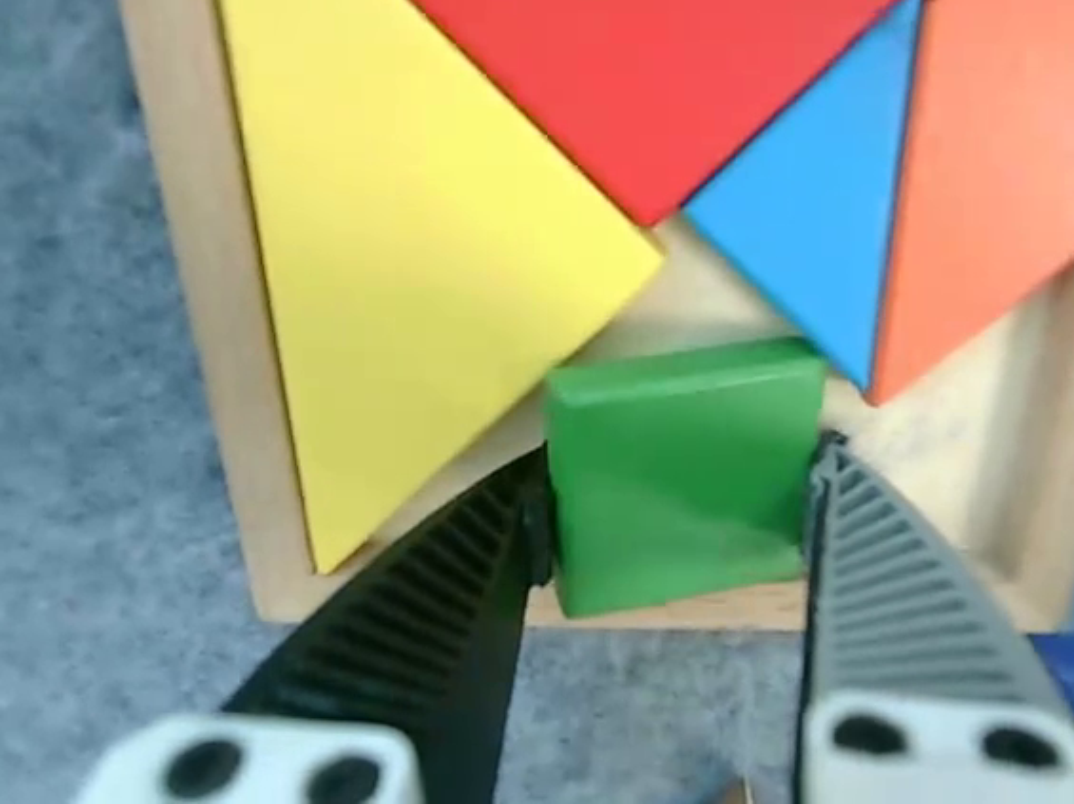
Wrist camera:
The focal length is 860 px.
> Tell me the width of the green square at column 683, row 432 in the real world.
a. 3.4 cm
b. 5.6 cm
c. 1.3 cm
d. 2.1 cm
a
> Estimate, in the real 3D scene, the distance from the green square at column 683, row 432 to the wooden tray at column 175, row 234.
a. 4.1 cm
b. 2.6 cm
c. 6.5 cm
c
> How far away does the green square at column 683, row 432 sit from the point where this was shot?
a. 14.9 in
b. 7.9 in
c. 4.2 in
c
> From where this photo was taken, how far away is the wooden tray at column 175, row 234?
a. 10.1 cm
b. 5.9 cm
a
